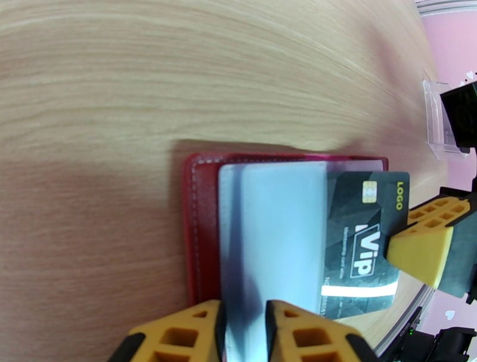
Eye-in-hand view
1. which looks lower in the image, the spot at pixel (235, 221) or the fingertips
The fingertips
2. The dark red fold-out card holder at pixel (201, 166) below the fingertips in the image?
No
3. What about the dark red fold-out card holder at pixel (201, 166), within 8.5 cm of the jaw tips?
Yes
